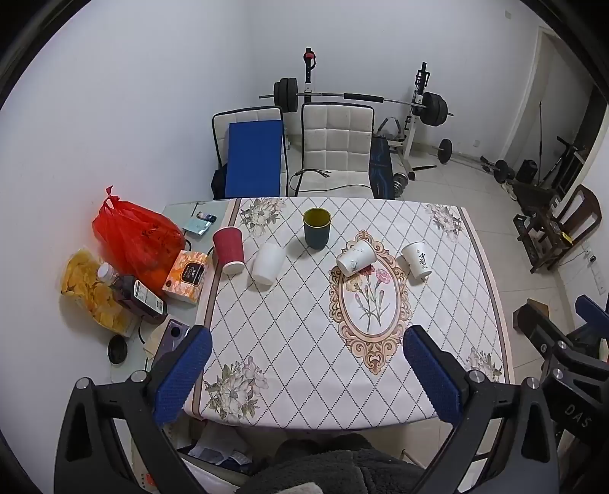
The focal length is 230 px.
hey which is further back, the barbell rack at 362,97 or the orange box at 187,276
barbell rack
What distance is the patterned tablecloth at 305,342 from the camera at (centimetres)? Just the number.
52.0
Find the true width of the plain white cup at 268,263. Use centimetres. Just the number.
6.9
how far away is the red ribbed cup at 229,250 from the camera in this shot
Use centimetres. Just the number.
58.9
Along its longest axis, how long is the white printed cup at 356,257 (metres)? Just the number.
0.099
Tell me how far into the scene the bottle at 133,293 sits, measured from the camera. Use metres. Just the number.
0.422
